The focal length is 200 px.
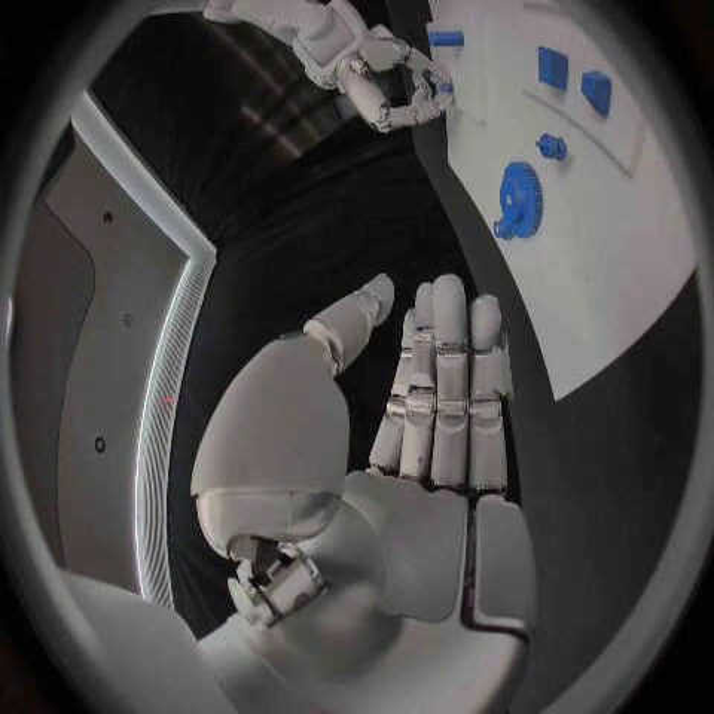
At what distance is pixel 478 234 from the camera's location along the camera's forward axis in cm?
29.1

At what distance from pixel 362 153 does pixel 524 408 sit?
1501 millimetres

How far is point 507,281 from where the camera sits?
22.6 cm

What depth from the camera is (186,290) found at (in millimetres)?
1213

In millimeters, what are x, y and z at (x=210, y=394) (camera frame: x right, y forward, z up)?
(-959, 1087, -191)

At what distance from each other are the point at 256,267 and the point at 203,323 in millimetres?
604

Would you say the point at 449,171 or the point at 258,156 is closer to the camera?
the point at 449,171

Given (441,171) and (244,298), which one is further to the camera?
(244,298)

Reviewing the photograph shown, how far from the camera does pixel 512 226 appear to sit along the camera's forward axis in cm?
15.3

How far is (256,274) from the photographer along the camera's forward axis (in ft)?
3.932

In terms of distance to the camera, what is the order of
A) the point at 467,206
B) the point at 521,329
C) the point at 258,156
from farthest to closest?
the point at 258,156 → the point at 467,206 → the point at 521,329

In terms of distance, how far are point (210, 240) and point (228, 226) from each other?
0.689 ft

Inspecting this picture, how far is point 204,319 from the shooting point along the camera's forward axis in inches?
51.48

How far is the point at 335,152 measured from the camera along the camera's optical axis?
3.687 feet

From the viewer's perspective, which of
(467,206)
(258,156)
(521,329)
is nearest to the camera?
(521,329)

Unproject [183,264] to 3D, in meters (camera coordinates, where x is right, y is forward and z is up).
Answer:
(-1.378, 1.164, 0.590)

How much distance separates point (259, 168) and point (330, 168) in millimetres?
506

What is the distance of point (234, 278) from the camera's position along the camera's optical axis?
50.68 inches

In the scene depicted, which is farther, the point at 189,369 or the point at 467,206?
the point at 189,369

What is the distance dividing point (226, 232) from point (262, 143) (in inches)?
27.87

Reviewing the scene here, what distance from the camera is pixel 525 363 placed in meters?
0.211

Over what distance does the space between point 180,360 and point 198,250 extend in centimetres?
73.0

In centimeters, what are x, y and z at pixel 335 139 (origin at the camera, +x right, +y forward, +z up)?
(-15.9, 104.1, 116.7)
